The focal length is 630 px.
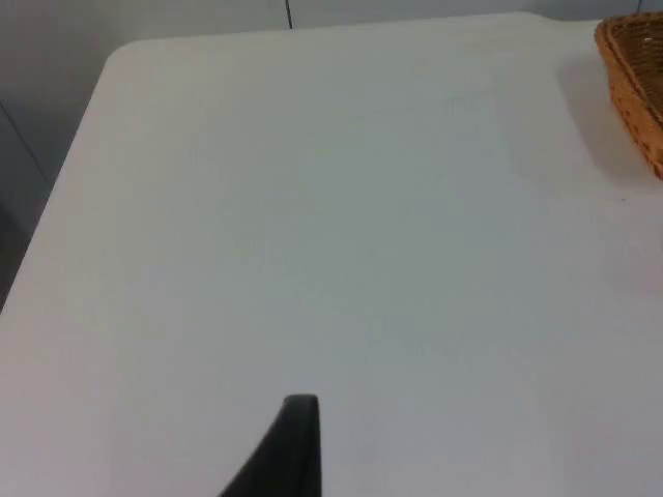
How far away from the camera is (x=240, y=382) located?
0.449 m

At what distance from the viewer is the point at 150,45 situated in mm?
758

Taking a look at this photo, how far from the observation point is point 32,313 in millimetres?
504

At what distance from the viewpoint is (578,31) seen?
28.06 inches

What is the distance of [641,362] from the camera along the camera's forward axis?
17.29 inches

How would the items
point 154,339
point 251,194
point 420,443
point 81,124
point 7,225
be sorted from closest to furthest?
point 420,443 → point 154,339 → point 251,194 → point 81,124 → point 7,225

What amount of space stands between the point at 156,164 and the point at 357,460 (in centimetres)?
35.5

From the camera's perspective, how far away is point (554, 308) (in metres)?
0.473

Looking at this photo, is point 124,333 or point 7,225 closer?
point 124,333

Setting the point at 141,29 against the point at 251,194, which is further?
the point at 141,29

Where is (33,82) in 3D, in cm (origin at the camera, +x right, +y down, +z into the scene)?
(-38.3, -22.6, 81.4)

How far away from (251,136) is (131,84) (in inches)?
6.93

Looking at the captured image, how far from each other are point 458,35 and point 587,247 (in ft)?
1.093

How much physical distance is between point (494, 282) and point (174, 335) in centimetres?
24.8

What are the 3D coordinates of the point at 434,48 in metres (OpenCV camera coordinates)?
(0.110, -0.236, 0.711)

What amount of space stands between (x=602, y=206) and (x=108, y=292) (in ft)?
1.353

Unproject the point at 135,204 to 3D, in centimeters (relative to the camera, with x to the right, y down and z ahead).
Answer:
(-18.2, -5.0, 57.8)

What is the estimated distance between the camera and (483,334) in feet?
1.515

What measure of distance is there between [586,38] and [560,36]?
27 mm

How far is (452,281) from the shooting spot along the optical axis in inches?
19.51

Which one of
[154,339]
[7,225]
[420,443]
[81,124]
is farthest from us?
[7,225]

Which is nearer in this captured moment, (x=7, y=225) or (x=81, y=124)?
(x=81, y=124)

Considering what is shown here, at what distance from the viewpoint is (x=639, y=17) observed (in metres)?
0.617
